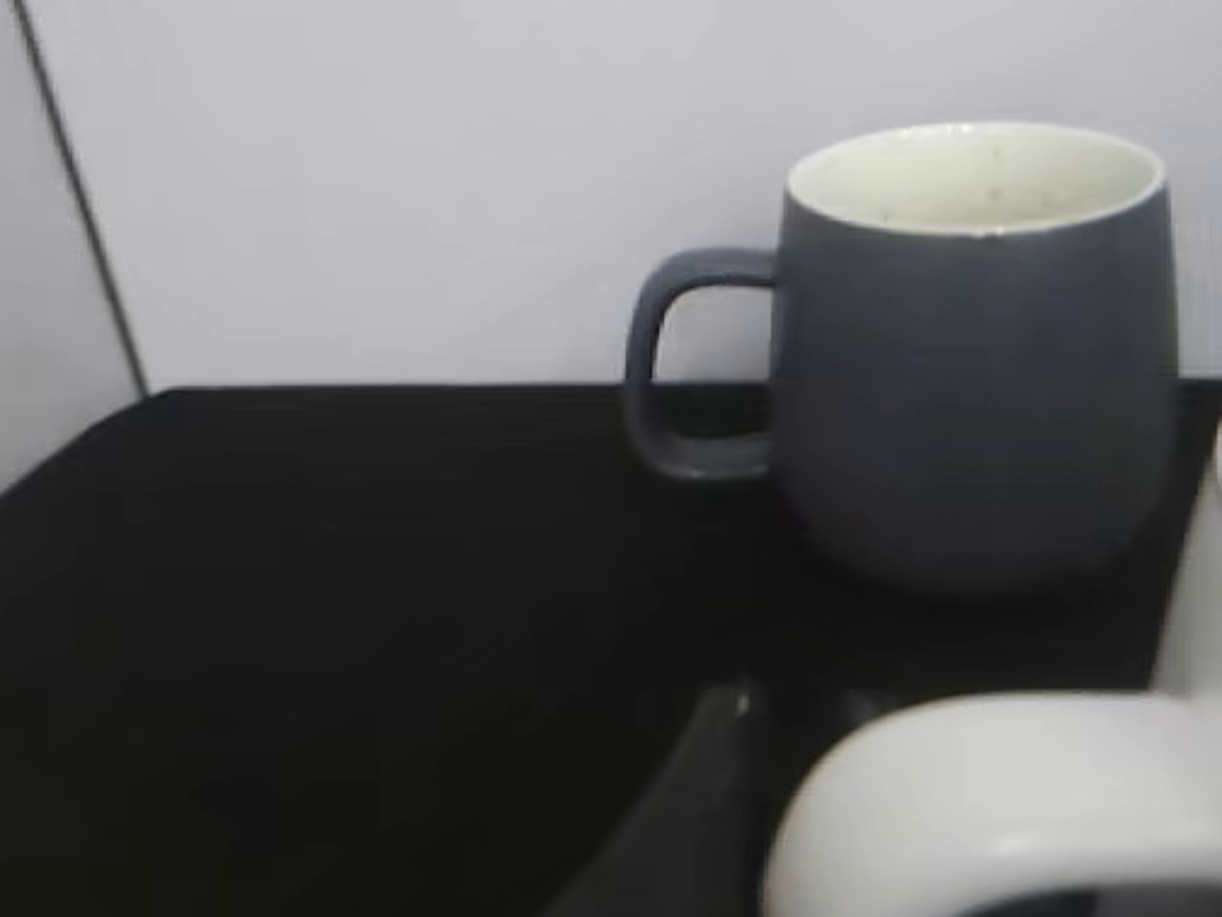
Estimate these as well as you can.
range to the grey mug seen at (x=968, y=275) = 0.219 m
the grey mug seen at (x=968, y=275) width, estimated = 0.118 m
